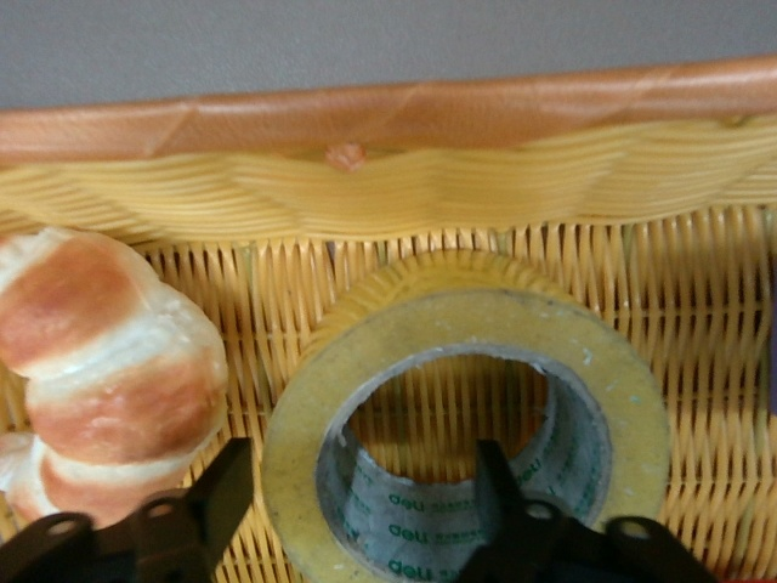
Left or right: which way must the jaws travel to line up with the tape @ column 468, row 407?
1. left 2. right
2.
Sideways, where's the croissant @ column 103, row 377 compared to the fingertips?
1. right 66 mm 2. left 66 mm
2.
